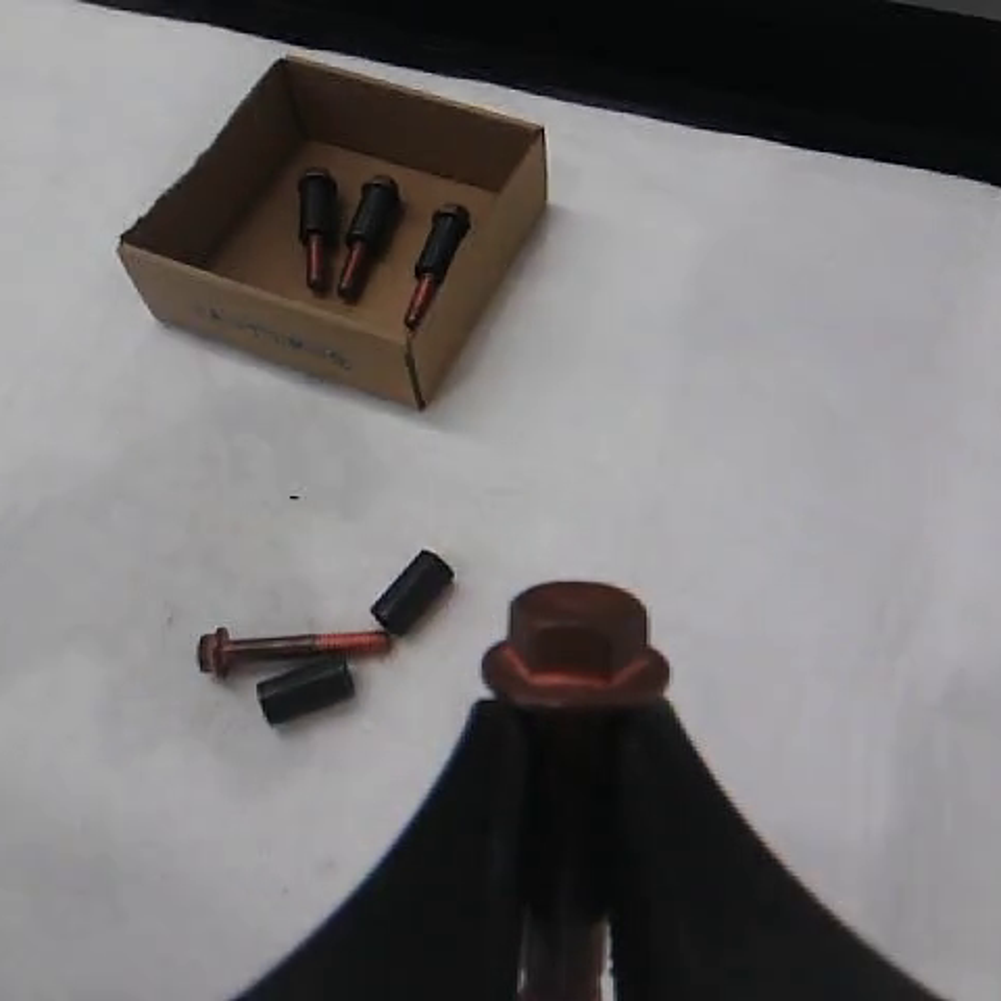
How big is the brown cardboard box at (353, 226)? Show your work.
Physical size ≈ 16.3 cm
Opposite edges: (188, 171), (500, 275)
Size in the image = √((500 − 188)² + (275 − 171)²) = 329 px
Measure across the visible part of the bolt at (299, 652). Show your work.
Physical size ≈ 7.3 cm
Opposite edges: (199, 652), (386, 652)
Size in the image = 386 − 199 = 187 px
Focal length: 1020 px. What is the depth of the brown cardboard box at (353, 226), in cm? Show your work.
Depth = focal length × physical size / size in the image = 1020 × 16.3 / 329 = 50.5 cm
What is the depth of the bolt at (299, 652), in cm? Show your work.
Depth = focal length × physical size / size in the image = 1020 × 7.3 / 187 = 39.8 cm
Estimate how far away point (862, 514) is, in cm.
44.6
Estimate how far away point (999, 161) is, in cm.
57.9
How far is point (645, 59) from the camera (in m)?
0.626
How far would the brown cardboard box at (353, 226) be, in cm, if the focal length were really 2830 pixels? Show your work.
Depth = focal length × physical size / size in the image = 2830 × 16.3 / 329 = 140.2 cm
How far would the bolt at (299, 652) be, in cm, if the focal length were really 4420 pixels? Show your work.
Depth = focal length × physical size / size in the image = 4420 × 7.3 / 187 = 172.5 cm
